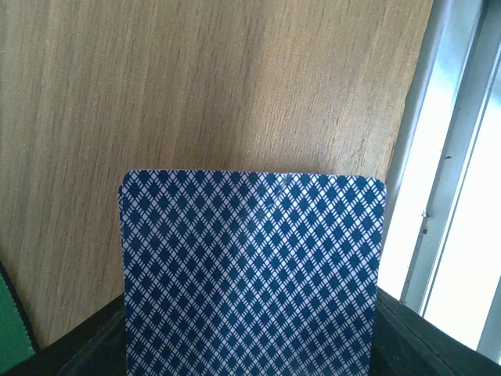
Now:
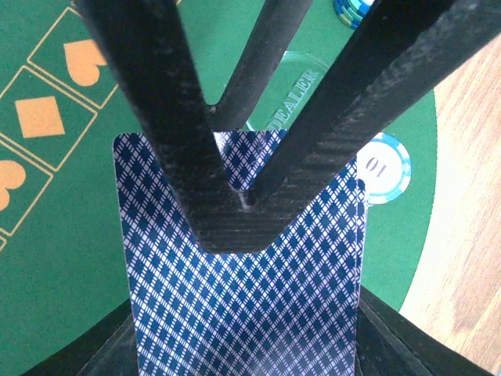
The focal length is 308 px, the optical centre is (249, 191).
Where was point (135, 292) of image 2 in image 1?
moved
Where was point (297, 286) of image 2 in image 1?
moved
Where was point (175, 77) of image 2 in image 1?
moved
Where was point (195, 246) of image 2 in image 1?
moved
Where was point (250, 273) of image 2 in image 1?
moved
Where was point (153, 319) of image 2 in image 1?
moved
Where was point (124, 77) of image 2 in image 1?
moved
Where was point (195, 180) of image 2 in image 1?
moved
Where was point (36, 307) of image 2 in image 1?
out of view
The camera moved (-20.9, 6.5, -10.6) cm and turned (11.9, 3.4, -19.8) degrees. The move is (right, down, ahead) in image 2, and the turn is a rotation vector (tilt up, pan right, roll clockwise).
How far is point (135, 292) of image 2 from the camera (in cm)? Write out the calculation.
Match in image 1: it moved, so can't triangulate
Depth by eye ≈ 7.3 cm
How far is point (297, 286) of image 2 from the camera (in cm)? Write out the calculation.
Match in image 1: it moved, so can't triangulate
Depth by eye ≈ 7.9 cm
